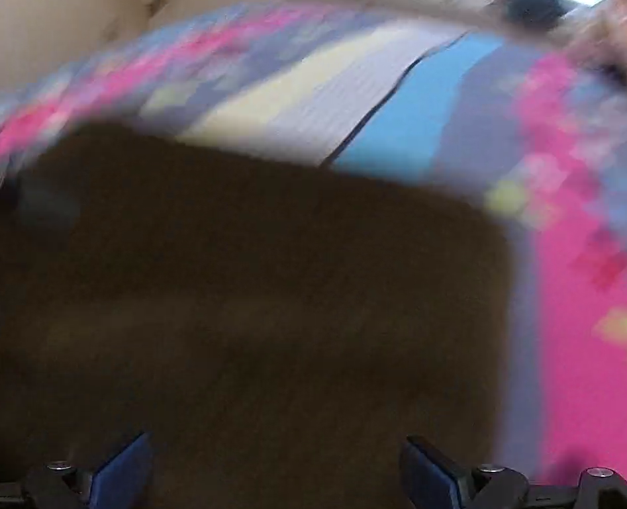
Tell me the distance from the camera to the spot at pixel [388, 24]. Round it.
136 cm
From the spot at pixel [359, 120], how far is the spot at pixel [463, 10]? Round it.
154 cm
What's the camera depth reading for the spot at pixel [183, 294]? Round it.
24 cm
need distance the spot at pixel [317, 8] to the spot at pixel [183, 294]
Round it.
153 cm
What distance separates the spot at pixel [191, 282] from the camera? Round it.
25 cm
